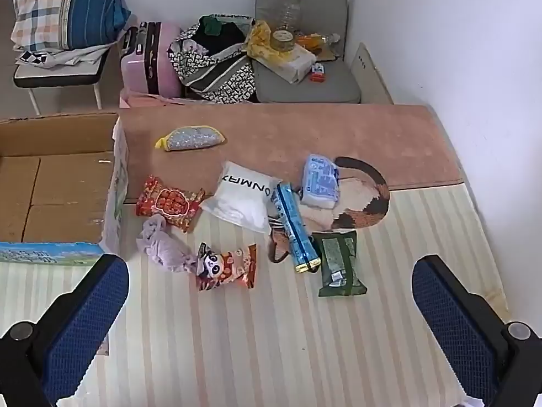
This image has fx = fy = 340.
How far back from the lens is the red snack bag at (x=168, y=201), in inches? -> 22.4 in
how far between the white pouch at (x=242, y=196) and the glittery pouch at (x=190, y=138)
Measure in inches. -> 6.7 in
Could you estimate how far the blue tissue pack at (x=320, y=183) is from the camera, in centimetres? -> 63.3 cm
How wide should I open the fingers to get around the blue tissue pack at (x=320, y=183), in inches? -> 2.8 in
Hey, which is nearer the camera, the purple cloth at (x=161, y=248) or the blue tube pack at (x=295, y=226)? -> The purple cloth
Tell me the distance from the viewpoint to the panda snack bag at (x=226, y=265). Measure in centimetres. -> 50.9 cm
